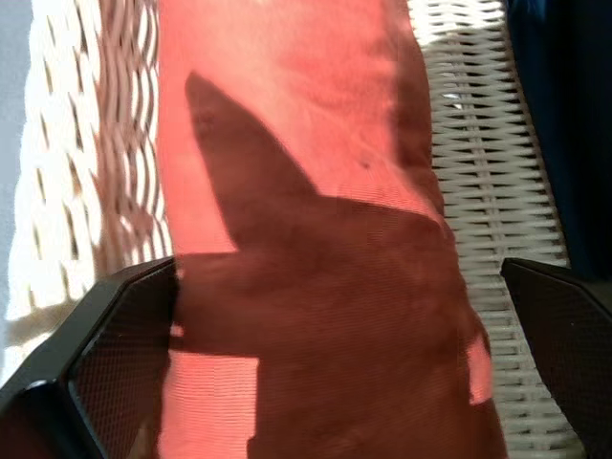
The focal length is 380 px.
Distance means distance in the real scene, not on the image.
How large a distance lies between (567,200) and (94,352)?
163 millimetres

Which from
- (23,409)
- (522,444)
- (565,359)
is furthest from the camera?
(522,444)

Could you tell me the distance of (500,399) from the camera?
0.130 meters

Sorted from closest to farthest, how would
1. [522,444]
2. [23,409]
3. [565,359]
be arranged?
1. [23,409]
2. [565,359]
3. [522,444]

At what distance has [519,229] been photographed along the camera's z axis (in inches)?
5.60

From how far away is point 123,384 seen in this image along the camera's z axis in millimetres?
73

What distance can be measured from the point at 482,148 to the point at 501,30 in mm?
59

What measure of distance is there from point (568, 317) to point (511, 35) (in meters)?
0.136

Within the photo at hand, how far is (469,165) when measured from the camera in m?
0.148

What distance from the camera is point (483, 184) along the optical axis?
146 mm

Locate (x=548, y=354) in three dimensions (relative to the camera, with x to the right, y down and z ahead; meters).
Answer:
(0.058, 0.029, 0.089)

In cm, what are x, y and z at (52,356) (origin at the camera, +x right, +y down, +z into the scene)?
(-4.2, 2.0, 6.2)

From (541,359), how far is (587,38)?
122 millimetres

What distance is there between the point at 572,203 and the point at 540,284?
0.074 metres

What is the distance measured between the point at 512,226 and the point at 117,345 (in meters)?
0.137

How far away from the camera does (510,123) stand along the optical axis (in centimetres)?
15.2

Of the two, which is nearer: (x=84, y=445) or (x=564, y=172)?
(x=84, y=445)

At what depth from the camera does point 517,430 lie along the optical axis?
0.127 meters

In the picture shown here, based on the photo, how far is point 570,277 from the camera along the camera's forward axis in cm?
8.2

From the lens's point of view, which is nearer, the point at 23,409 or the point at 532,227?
the point at 23,409

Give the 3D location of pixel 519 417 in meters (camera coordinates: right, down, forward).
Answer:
(0.073, 0.063, 0.127)

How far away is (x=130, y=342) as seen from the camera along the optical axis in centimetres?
7.7
